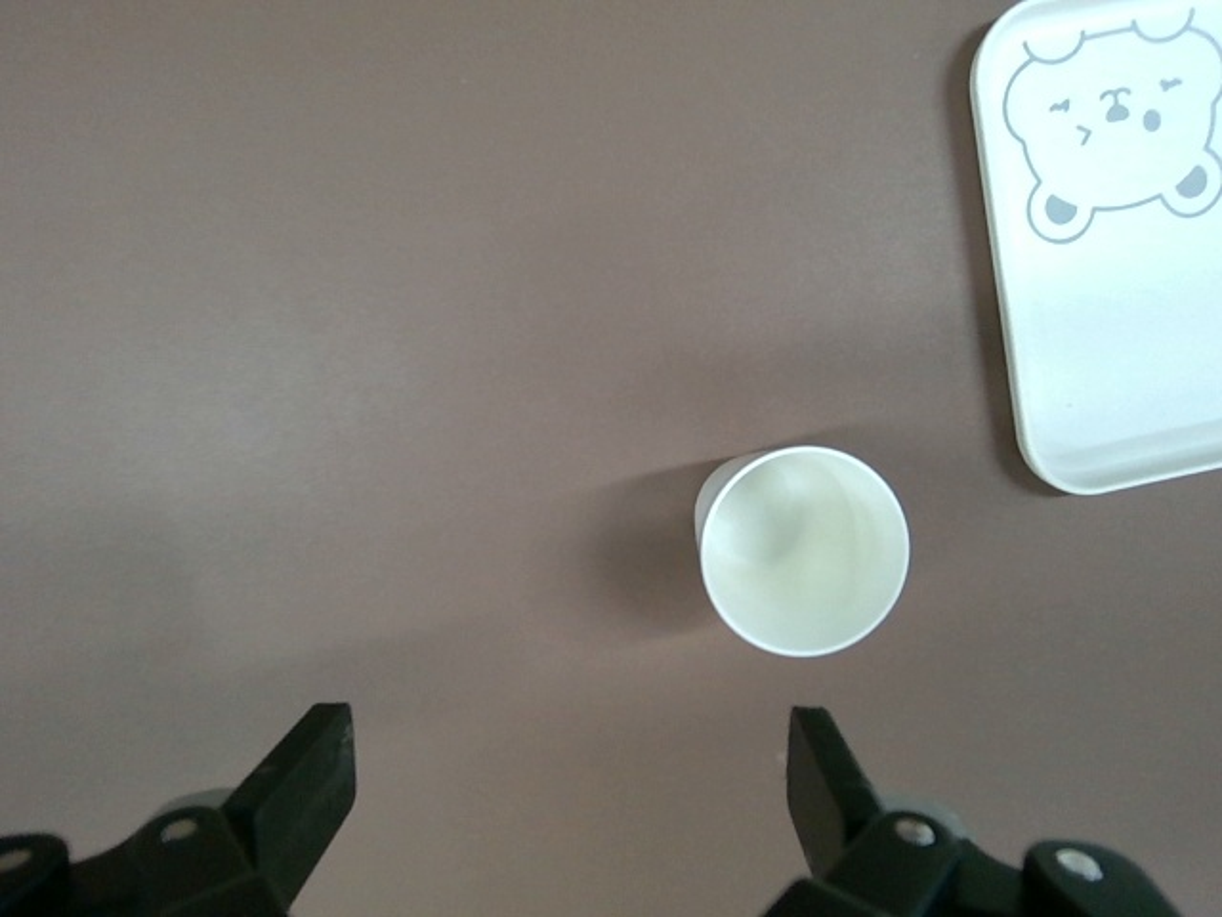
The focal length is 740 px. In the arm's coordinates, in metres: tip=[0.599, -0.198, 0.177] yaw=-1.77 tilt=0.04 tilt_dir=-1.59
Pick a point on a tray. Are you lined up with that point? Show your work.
Tray: at (1096, 94)
Going straight down, the gripper lands at: (579, 568)
Gap right in the image ≈ 0.238 m
Gap up in the image ≈ 0.211 m
Image right, in the arm's axes = (cos(yaw), sin(yaw)) = (cos(-1.77), sin(-1.77)) = (-0.198, -0.980)
Image up, in the arm's axes = (-sin(yaw), cos(yaw)) = (0.980, -0.198)
Move = gap right * image right + gap up * image up = 0.238 * (-0.198, -0.980) + 0.211 * (0.980, -0.198) = (0.160, -0.275) m
Target = tip + move = (0.599, -0.198) + (0.160, -0.275) = (0.759, -0.473) m
Distance to move = sqrt(0.160^2 + (-0.275)^2) = 0.318 m
Lined up (within 0.02 m)? 0.318 >= 0.02, so no
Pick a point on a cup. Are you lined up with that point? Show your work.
Cup: at (799, 524)
Going straight down, the gripper lands at: (579, 568)
Gap right in the image ≈ 0.104 m
Gap up in the image ≈ 0.018 m
Image right, in the arm's axes = (cos(yaw), sin(yaw)) = (cos(-1.77), sin(-1.77)) = (-0.198, -0.980)
Image up, in the arm's axes = (-sin(yaw), cos(yaw)) = (0.980, -0.198)
Move = gap right * image right + gap up * image up = 0.104 * (-0.198, -0.980) + 0.018 * (0.980, -0.198) = (-0.003, -0.105) m
Target = tip + move = (0.599, -0.198) + (-0.003, -0.105) = (0.596, -0.303) m
Distance to move = sqrt((-0.003)^2 + (-0.105)^2) = 0.105 m
Lined up (within 0.02 m)? 0.105 >= 0.02, so no
